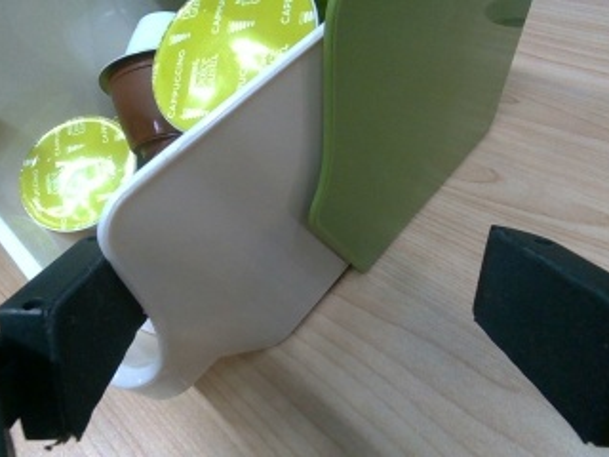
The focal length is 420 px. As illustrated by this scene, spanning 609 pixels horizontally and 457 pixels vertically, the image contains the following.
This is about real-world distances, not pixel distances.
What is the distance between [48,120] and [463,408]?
19.7 centimetres

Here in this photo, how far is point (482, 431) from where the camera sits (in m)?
0.14

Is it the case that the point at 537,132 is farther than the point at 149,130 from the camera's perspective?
Yes

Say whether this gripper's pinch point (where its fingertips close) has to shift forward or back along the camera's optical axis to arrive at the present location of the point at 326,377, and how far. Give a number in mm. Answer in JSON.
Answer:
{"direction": "forward", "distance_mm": 47}

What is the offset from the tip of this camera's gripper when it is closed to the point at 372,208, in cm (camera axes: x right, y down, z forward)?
(2.6, -1.4, 4.2)

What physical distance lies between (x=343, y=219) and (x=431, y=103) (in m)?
0.06

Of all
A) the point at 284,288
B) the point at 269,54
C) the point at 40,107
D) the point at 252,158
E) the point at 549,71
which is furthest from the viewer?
the point at 549,71

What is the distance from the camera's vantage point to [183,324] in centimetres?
9.2

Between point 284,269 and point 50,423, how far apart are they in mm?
76

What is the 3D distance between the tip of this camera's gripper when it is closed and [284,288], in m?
0.03

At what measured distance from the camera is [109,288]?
0.232 feet

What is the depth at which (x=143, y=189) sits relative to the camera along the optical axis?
6.7 centimetres

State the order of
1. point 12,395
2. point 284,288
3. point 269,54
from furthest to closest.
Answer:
point 284,288 > point 269,54 > point 12,395

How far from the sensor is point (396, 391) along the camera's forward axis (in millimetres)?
154

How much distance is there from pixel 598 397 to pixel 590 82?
0.804ft

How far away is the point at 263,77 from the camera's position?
77 millimetres

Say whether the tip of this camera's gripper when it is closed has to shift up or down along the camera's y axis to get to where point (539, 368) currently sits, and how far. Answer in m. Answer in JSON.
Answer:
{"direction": "down", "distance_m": 0.020}

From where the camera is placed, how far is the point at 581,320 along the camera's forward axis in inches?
2.87

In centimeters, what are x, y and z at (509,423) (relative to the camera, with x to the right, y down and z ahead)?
(6.8, 6.6, 14.5)

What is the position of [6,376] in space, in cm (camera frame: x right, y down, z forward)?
(-4.3, 2.1, 5.6)

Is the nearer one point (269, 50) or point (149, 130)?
point (269, 50)

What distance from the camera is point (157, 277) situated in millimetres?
79

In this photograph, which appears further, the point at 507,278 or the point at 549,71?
the point at 549,71

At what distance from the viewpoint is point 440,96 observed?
0.16 metres

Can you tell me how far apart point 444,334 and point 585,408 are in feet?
0.31

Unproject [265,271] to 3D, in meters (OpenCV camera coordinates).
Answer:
(-0.011, 0.012, 0.113)

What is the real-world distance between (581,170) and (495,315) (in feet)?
0.52
